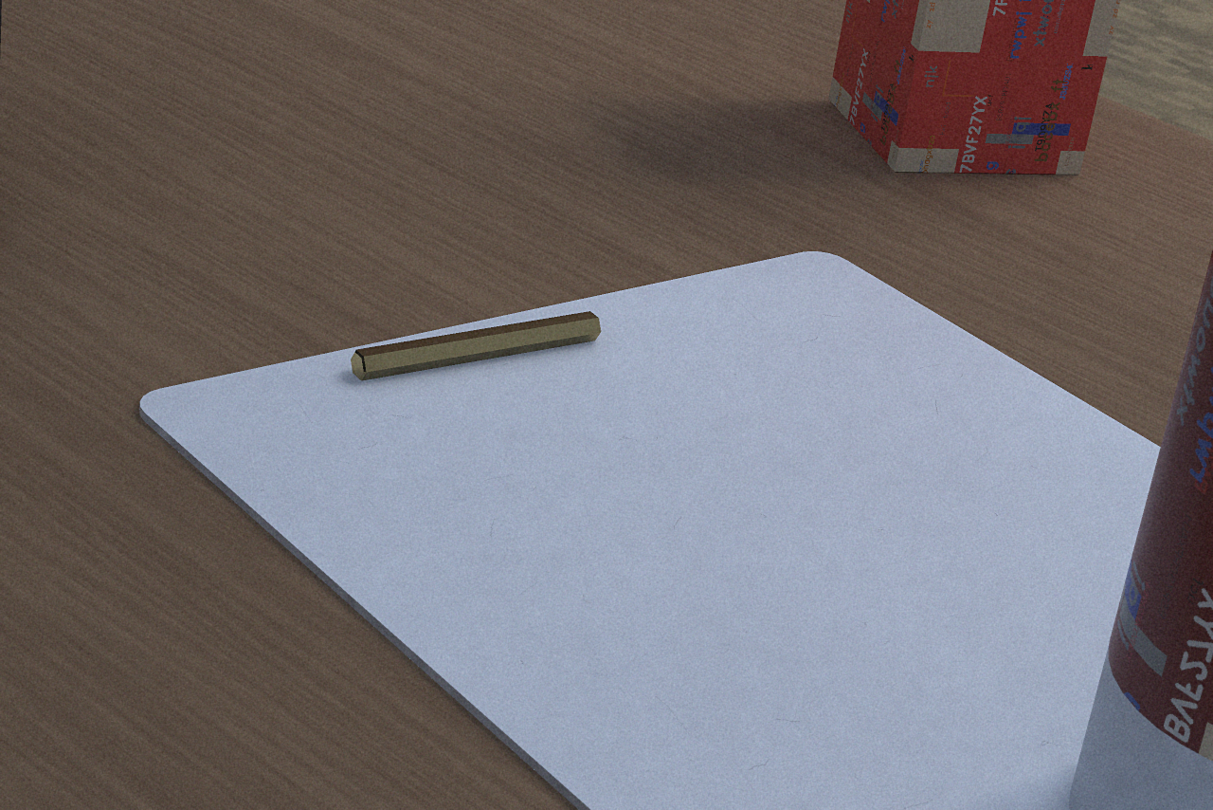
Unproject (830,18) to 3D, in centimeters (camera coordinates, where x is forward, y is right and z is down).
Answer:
(105.7, 9.1, -15.7)

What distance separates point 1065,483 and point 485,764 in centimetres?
22.1

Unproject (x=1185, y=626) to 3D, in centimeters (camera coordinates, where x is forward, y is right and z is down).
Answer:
(52.9, 11.8, 4.5)

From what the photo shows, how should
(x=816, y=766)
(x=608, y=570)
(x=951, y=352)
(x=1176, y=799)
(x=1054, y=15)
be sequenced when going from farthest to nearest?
(x=1054, y=15)
(x=951, y=352)
(x=608, y=570)
(x=816, y=766)
(x=1176, y=799)

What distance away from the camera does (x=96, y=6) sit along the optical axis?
3.136 feet

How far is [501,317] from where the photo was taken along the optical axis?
76.4 cm

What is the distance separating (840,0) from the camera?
107.9 cm

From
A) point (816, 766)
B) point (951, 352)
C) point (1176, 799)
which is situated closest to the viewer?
point (1176, 799)

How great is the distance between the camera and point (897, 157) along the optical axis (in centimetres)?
91.2

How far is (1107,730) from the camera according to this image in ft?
1.832

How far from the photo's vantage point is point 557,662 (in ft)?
1.987

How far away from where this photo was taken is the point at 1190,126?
371.5 cm

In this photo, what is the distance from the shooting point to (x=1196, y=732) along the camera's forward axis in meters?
0.533

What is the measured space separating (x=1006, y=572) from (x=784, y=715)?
0.327ft

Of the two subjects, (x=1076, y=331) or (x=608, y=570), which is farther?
(x=1076, y=331)

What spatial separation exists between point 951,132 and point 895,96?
24 mm

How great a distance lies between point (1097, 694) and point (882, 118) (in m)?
0.390

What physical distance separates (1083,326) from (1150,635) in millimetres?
292

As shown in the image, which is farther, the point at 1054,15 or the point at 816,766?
the point at 1054,15

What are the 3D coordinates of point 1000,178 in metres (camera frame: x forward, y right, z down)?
(0.924, 0.140, -0.080)

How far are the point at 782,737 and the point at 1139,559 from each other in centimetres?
9.5

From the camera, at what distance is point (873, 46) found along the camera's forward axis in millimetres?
930

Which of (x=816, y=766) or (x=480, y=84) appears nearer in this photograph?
(x=816, y=766)
